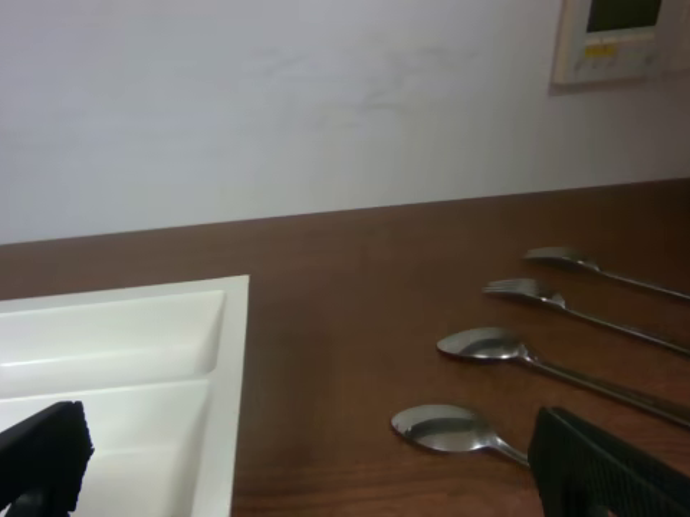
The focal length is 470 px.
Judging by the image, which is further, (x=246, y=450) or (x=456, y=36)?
(x=456, y=36)

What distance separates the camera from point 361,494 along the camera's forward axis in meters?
0.275

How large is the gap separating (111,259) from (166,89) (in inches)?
8.43

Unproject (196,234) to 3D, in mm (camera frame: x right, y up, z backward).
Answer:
(-194, 31, -593)

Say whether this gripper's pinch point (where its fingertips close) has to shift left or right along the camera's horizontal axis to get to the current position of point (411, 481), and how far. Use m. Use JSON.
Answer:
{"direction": "right", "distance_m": 0.048}

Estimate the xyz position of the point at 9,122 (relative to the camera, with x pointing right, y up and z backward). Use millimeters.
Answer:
(-406, 165, -527)

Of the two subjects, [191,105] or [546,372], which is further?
[191,105]

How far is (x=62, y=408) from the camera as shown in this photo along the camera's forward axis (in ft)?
0.273

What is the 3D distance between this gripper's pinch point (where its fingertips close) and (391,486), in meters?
0.214

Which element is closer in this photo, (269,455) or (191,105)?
(269,455)

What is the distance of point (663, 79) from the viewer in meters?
0.619

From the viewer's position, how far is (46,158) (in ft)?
1.810

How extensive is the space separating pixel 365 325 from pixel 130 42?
1.359ft

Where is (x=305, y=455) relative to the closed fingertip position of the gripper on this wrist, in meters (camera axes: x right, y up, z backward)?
(-0.017, -0.093, -0.204)

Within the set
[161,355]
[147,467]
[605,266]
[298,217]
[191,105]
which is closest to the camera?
[147,467]

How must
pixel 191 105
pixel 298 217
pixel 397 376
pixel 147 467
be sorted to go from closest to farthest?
pixel 147 467 → pixel 397 376 → pixel 191 105 → pixel 298 217

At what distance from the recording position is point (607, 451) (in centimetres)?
7.5

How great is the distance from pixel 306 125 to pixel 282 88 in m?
0.054

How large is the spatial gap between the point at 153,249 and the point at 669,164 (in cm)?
70.1

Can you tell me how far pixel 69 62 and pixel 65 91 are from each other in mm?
34

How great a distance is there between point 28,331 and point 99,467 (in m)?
0.150

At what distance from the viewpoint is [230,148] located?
1.902 ft

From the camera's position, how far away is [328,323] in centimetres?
41.9

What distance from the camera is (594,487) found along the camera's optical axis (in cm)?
7.8

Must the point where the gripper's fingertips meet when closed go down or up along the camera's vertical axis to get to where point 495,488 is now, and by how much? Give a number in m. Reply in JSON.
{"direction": "down", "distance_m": 0.100}

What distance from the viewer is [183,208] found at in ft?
1.989

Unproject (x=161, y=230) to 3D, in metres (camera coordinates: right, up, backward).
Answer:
(-0.246, 0.037, -0.606)
